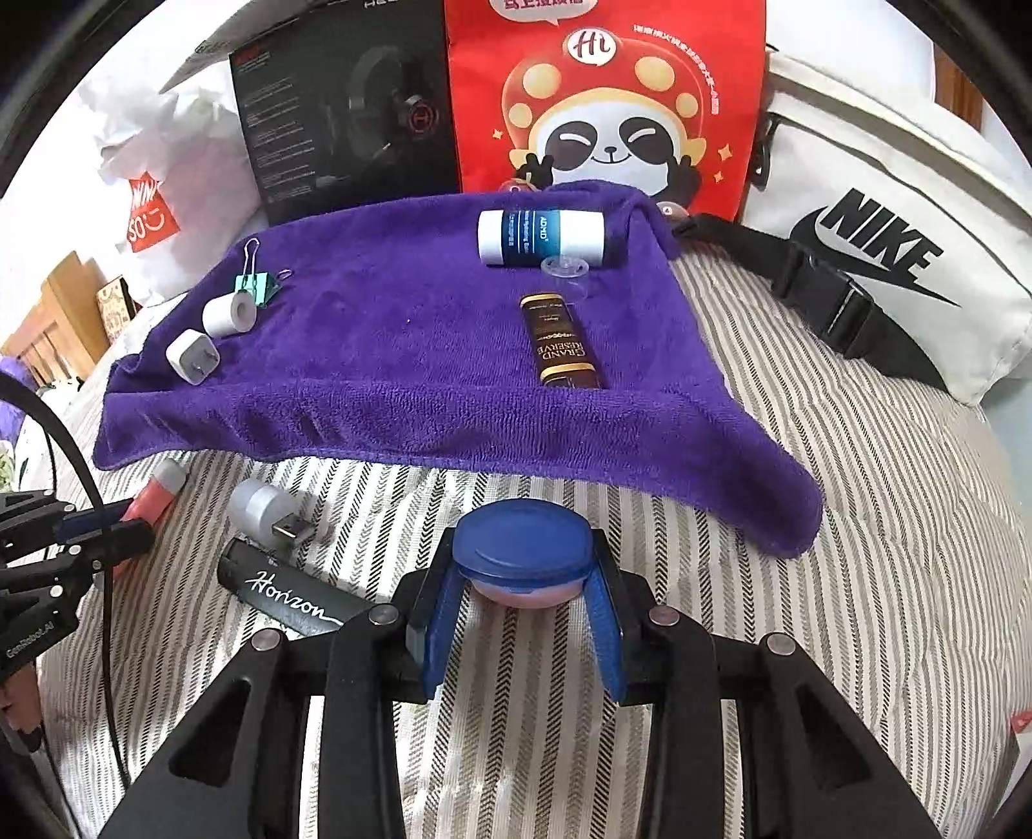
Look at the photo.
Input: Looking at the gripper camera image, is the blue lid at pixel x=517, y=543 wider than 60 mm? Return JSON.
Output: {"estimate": false}
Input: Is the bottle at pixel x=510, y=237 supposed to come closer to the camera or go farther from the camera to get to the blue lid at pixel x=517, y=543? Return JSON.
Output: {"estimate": "closer"}
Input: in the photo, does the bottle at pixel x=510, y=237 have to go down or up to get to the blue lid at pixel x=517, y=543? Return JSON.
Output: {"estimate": "down"}
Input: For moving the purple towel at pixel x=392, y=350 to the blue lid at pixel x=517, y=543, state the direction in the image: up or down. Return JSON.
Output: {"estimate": "down"}
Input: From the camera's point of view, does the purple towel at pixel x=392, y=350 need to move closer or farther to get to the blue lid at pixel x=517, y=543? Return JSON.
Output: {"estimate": "closer"}
